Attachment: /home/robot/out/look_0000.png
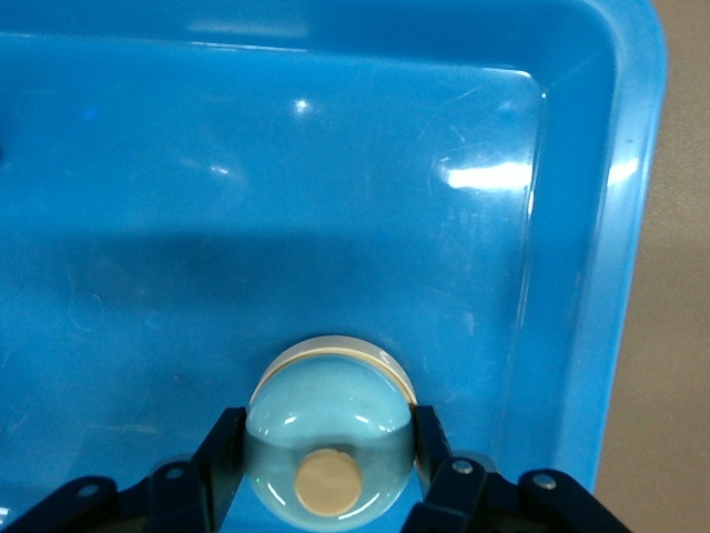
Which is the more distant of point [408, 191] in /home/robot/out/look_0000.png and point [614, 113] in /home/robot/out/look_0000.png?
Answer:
point [408, 191] in /home/robot/out/look_0000.png
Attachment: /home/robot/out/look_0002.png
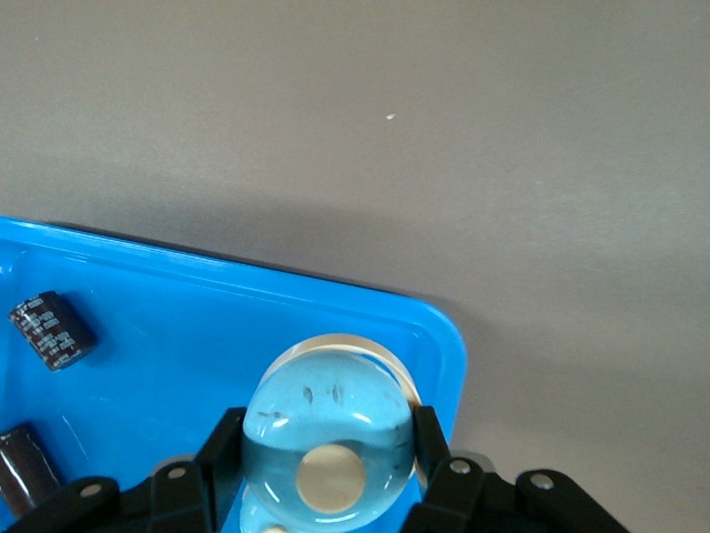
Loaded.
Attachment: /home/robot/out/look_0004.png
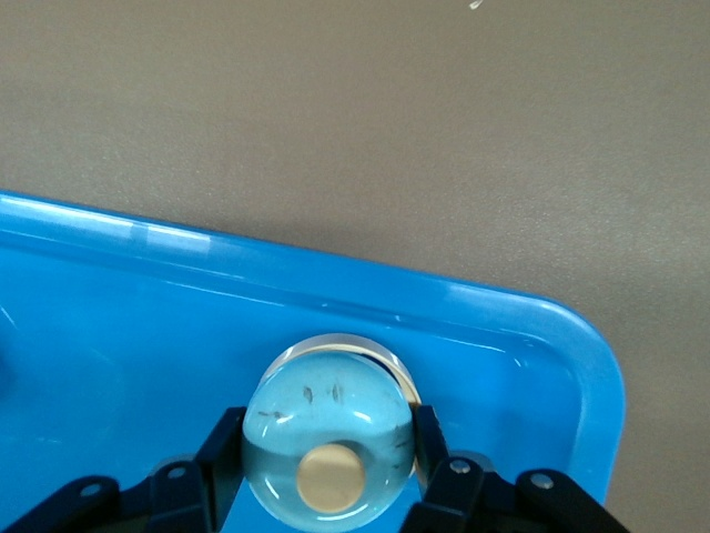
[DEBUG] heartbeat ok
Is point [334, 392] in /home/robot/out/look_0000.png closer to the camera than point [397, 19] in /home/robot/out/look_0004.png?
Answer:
yes
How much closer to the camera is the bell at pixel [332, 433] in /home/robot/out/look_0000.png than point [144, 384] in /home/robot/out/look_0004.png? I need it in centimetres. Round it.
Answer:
5 cm
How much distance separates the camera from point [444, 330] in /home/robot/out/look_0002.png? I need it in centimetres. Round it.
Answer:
24 cm
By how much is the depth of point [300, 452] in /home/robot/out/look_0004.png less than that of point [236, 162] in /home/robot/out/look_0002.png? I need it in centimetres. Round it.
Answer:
15 cm
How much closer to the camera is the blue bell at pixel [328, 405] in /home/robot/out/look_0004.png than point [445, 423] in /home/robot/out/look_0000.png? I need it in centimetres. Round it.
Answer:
4 cm
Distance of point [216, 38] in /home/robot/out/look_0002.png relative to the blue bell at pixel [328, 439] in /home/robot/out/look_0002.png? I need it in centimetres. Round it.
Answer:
25 cm
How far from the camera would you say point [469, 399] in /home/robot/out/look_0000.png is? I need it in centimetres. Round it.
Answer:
17 cm
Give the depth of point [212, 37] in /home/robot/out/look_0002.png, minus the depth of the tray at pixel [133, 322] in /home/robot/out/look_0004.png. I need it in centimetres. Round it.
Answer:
9 cm
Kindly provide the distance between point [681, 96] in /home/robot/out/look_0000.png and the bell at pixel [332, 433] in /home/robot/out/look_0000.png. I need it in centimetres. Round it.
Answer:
16 cm
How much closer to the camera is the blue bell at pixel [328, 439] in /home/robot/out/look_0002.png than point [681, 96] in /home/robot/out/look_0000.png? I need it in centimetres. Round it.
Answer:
3 cm
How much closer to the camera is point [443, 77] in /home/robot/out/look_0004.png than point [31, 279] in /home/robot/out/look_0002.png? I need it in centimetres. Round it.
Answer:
13 cm
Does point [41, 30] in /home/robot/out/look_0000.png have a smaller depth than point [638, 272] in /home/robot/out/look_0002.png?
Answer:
yes
